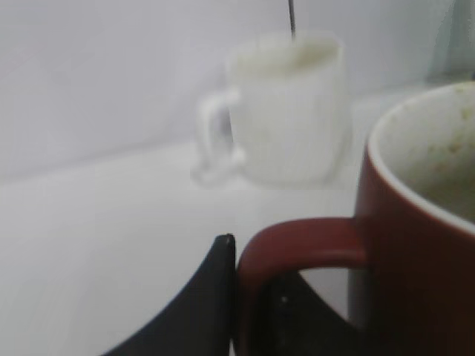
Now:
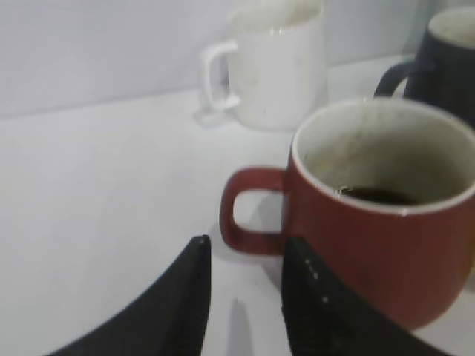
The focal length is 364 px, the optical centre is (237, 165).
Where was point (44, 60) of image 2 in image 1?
[9, 122]
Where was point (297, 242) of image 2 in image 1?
on the gripper
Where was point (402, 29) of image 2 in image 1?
[424, 54]
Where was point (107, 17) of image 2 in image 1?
[82, 68]
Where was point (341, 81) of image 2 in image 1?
[361, 120]
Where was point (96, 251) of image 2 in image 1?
out of view
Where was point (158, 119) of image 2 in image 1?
[149, 182]
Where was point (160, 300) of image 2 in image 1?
on the gripper
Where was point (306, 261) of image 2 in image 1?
on the gripper
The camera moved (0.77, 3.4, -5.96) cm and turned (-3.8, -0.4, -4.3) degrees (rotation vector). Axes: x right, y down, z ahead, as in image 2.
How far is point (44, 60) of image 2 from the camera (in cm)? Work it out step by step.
Same point in image 1: (9, 122)
Lens distortion: small
Corrected for the turn = (9, 122) rotated by (3.8, 0.4, 4.3) degrees = (15, 80)
Disparity in x = 15 − 44 = -29 px
Pixels from centre = 15 − 237 = -222 px
Depth = (focal length × move right − pixels from centre × move ahead) / disparity = (364 × 0.77 − (-222) × (-5.96)) / (-29) = (280.28 − 1323.12) / (-29) = -1042.84 / (-29) = 36.0 cm
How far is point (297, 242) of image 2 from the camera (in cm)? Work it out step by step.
Same point in image 1: it moves with the camera, so can't triangulate
Depth by eye ≈ 11.0 cm
